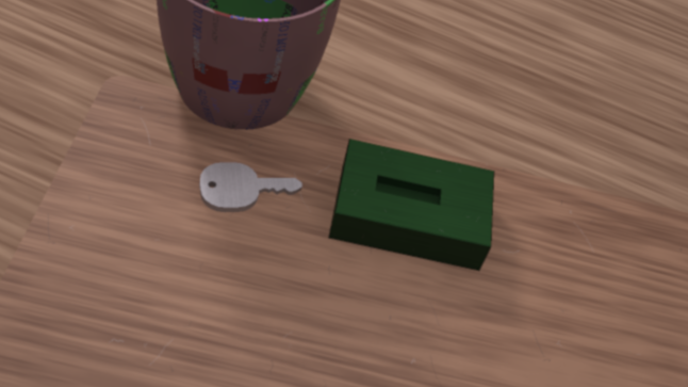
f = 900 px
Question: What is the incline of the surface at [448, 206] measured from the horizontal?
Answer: roughly 0 degrees

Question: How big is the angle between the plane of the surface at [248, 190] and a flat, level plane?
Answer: roughly 0 degrees

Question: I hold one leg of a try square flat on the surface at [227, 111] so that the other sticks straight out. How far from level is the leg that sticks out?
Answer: roughly 14 degrees

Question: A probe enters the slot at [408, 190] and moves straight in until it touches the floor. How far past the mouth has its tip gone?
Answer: roughly 5 mm

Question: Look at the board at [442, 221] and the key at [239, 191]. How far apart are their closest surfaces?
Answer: roughly 17 mm

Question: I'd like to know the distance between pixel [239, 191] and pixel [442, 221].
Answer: roughly 95 mm

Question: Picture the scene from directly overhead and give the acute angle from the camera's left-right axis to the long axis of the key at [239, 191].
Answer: roughly 9 degrees

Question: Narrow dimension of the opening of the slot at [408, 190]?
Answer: roughly 10 mm

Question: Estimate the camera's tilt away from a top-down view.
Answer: roughly 40 degrees

